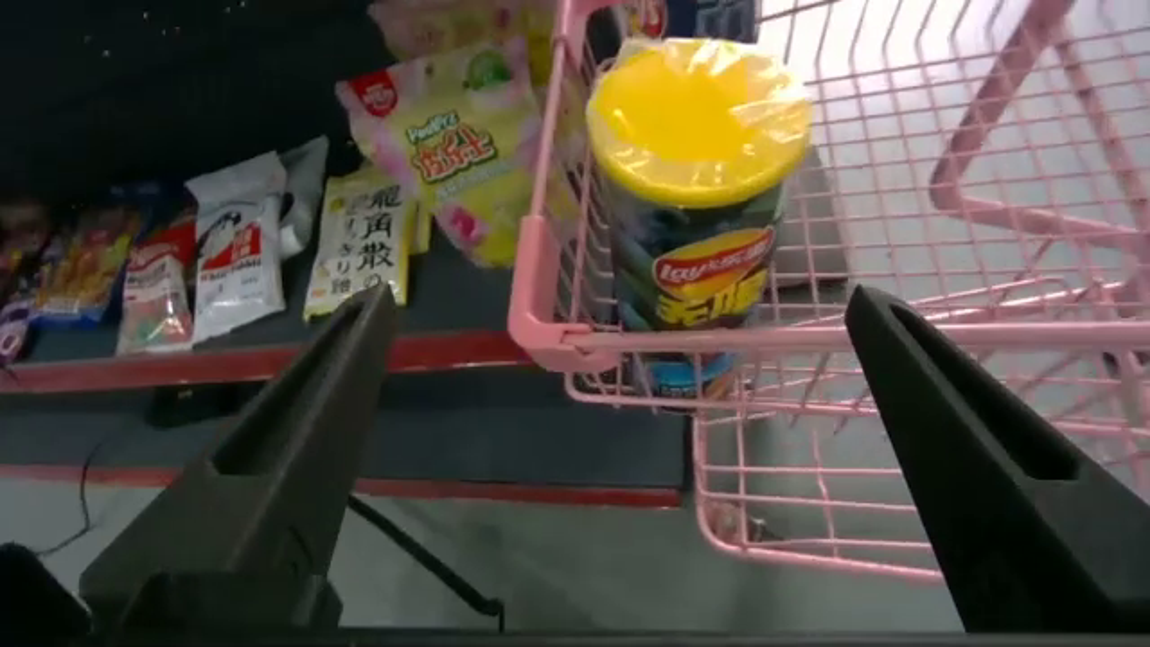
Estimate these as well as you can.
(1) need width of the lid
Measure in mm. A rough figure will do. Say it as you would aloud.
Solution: sixty-eight millimetres
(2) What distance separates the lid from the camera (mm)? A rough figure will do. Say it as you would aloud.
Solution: one hundred eighty-two millimetres
